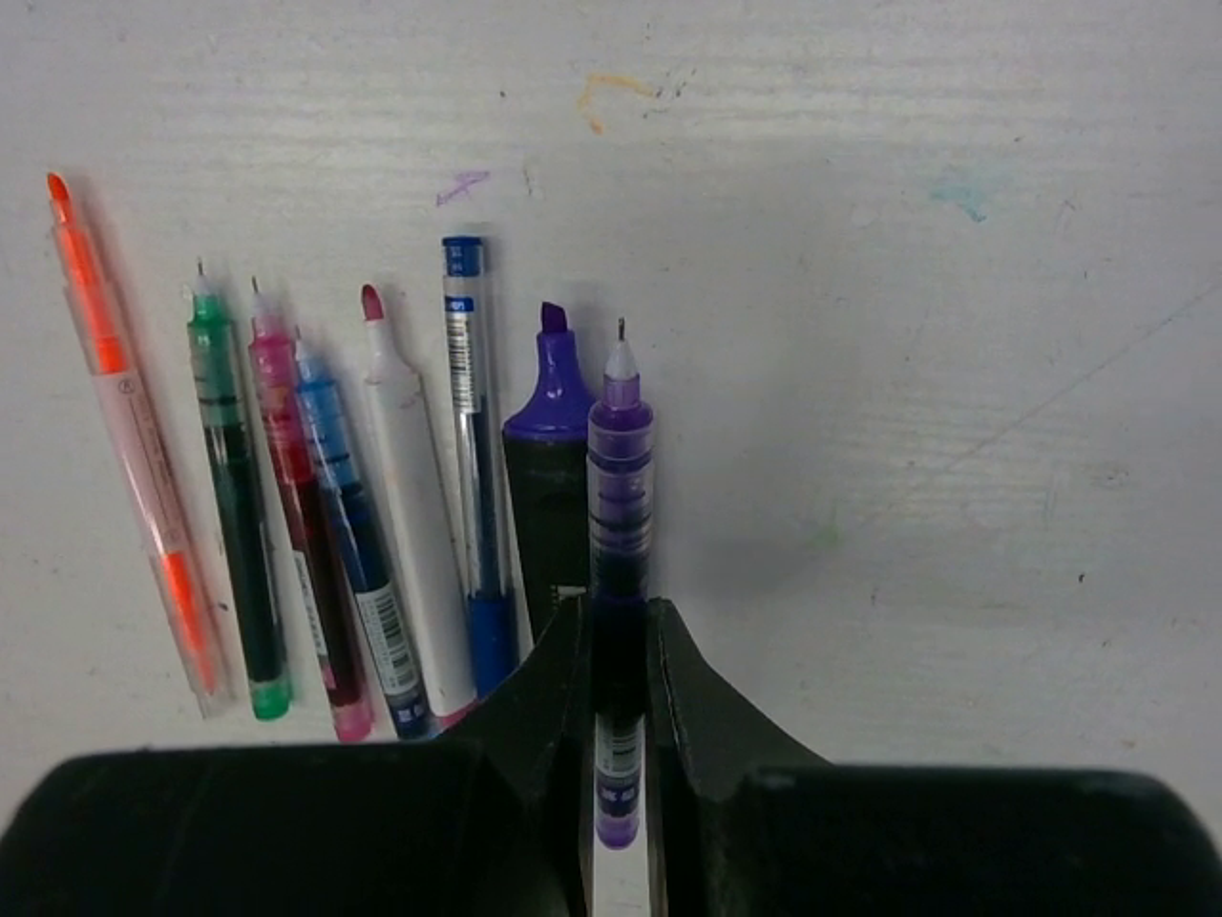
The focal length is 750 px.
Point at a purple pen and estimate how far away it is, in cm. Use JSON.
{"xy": [617, 467], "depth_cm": 11.8}
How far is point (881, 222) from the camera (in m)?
0.144
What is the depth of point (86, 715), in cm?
23.1
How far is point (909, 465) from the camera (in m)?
0.159
